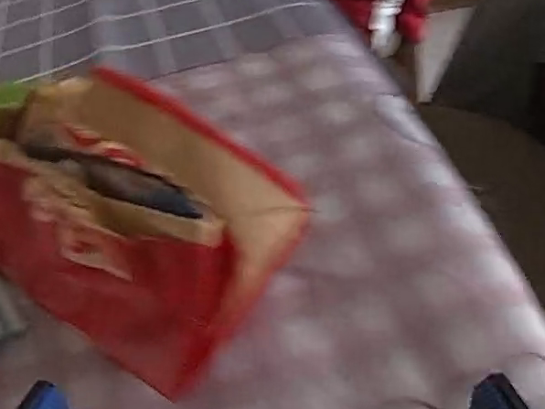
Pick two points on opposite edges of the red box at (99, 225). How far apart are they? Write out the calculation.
Actual size: about 8.5 cm
Edge pixels: (40, 306), (186, 108)
Size in pixels = sqrt((186 - 40)^2 + (306 - 108)^2) = 246 px
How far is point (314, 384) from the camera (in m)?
0.168
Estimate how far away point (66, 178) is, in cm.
16.4
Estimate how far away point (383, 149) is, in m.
0.228
